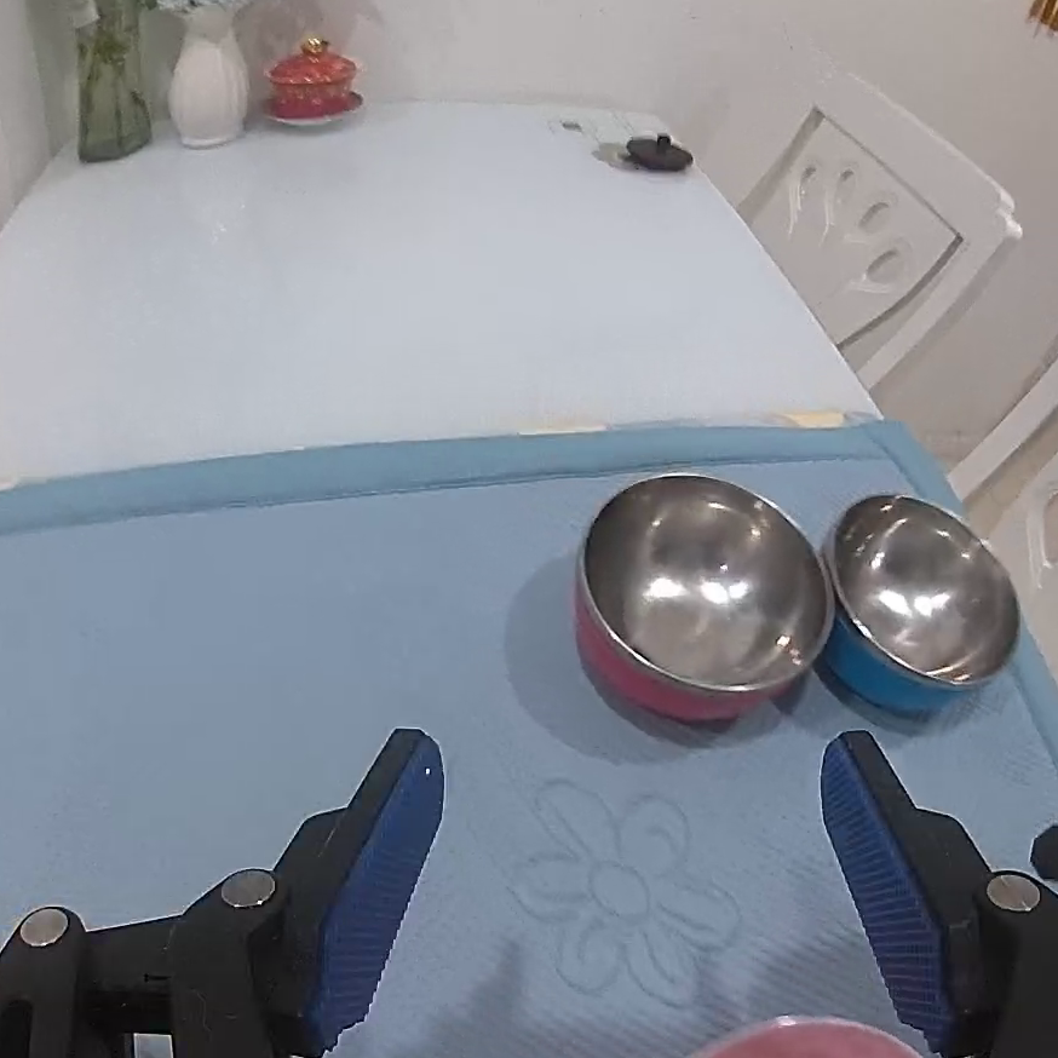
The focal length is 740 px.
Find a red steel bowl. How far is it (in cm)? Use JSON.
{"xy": [695, 598], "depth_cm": 36.5}
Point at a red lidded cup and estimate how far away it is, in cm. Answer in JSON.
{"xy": [314, 78], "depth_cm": 62.2}
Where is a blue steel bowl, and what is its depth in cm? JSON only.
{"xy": [925, 604], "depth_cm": 38.8}
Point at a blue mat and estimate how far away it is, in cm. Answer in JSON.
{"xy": [150, 689], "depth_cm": 29.0}
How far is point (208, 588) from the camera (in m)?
0.328
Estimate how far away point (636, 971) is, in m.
0.272
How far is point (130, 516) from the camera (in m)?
0.337
